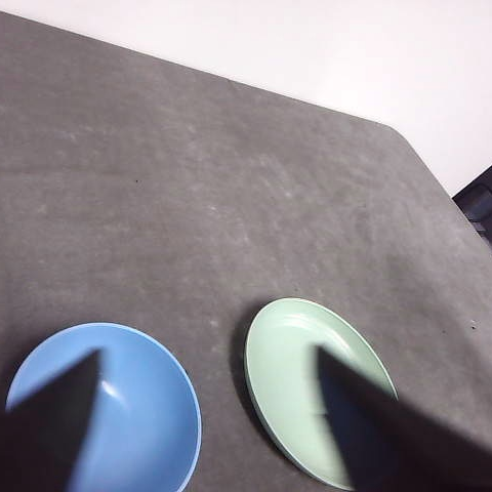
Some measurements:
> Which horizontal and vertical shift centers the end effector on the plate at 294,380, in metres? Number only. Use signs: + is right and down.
0.09, 0.22
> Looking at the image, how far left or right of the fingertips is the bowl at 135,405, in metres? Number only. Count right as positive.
-0.06
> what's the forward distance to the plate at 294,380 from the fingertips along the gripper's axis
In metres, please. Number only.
0.29
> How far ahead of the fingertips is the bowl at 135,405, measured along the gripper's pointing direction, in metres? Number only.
0.20
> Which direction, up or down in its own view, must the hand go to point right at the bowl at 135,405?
down
